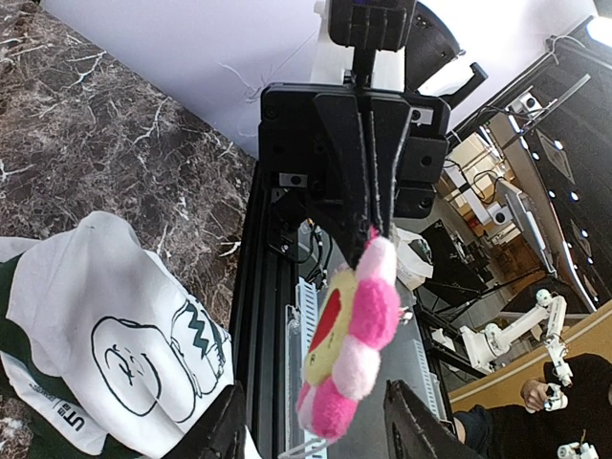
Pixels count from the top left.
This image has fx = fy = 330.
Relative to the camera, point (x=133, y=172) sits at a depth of 0.418 metres.
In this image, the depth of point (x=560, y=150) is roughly 3.924 metres.
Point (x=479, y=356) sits 0.888 metres from the camera.
